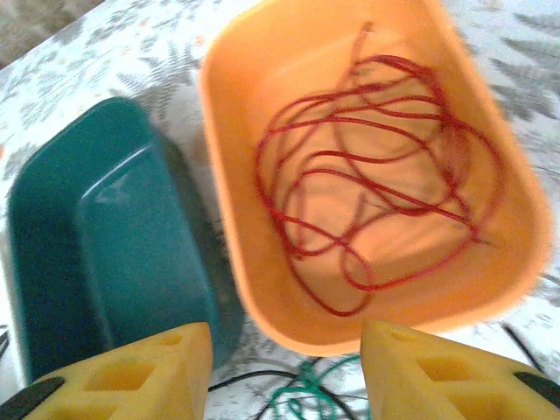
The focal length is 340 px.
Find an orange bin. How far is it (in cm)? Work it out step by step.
Position in the image: (236, 262)
Edges: (218, 197), (510, 130)
Size in pixels = √((510 - 218)² + (197 - 130)²) = 300 px
Actual size ≈ 16.7 cm
Distance from the camera = focal length × actual size / size in pixels = 340 × 16.7 / 300 = 18.9 cm
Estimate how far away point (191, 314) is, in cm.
27.9
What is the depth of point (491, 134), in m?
0.177
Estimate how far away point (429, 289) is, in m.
0.220
